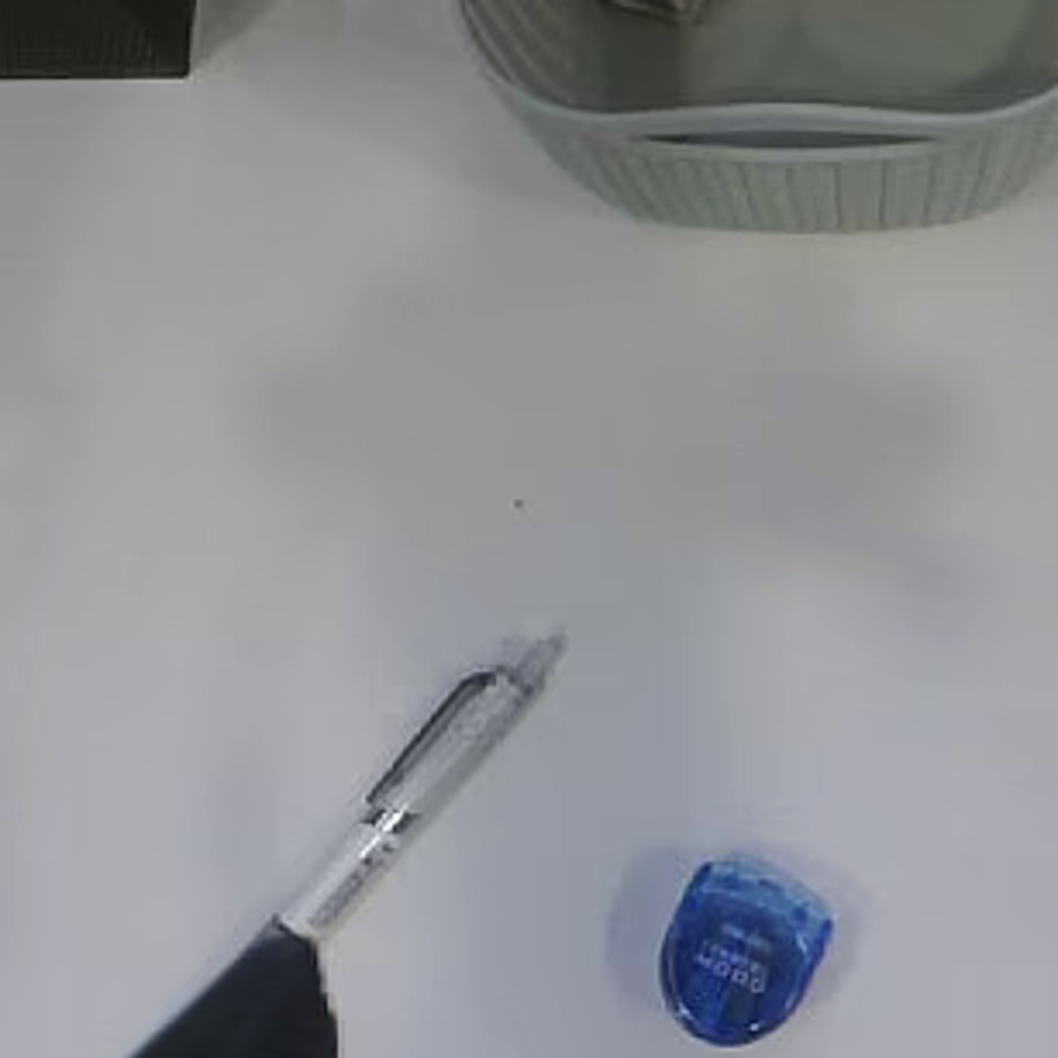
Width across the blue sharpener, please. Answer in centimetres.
3.7
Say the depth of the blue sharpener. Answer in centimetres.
40.0
